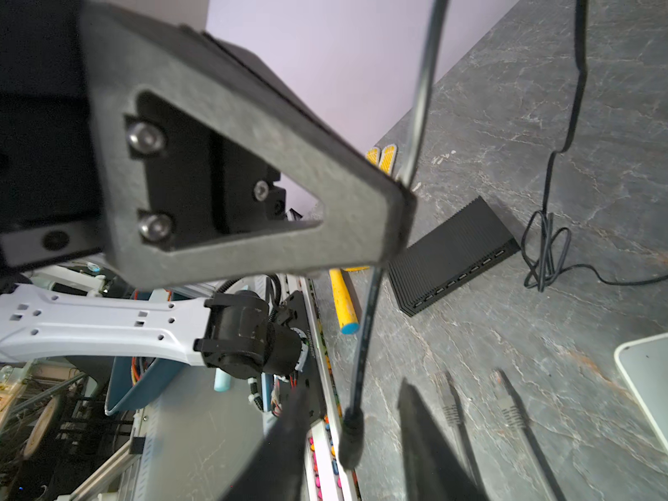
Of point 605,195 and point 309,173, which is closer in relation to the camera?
point 309,173

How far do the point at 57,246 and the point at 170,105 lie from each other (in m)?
0.05

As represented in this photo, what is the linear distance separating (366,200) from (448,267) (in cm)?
27.5

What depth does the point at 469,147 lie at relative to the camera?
0.38 meters

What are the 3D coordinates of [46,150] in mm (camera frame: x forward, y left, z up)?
(71, 67, 22)

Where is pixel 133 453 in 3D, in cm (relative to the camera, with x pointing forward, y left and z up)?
(62.9, 41.2, -39.2)

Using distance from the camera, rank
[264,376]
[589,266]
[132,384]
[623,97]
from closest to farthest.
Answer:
[589,266] → [623,97] → [264,376] → [132,384]

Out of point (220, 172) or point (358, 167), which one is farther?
point (220, 172)

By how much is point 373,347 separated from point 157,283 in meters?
0.31

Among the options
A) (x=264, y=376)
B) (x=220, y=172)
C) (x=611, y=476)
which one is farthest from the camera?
(x=264, y=376)

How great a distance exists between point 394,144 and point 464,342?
34.2 cm

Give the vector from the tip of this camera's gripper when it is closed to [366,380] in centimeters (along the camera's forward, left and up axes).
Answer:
(24.9, -3.5, -10.0)

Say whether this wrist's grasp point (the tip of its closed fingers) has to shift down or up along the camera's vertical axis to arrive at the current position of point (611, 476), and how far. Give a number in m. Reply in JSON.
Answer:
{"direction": "down", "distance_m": 0.099}

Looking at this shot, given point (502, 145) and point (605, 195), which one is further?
point (502, 145)

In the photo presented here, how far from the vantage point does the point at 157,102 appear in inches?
2.65

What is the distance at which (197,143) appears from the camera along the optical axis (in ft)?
0.26

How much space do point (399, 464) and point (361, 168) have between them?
12.46 inches

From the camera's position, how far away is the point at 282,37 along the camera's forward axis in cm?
44.1

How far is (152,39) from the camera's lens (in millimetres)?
60

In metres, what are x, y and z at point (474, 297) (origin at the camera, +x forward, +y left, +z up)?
(0.295, -0.153, -0.047)

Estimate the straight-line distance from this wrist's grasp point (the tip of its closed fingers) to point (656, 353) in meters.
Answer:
0.23

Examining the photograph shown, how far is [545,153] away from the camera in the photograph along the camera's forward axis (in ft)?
0.99

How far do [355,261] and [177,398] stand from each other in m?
0.72

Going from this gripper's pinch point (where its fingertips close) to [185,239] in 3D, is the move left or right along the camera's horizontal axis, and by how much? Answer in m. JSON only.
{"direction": "left", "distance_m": 0.048}

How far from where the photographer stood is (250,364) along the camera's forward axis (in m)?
0.33

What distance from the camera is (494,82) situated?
395 mm

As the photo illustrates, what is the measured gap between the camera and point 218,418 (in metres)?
0.51
